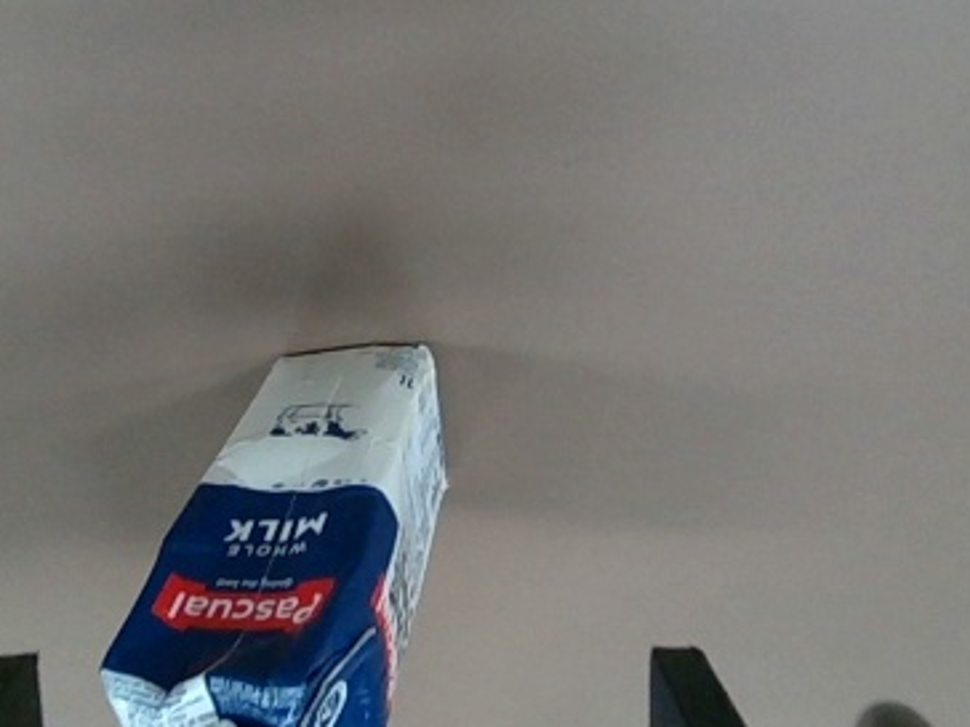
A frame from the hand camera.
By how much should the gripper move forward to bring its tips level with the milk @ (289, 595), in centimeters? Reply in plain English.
The axial distance from the jaws to the milk @ (289, 595) is 15.3 cm.
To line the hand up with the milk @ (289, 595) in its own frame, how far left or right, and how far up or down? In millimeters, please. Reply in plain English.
The alignment correction needed for the milk @ (289, 595) in gripper coordinates is 27 mm left and 53 mm down.
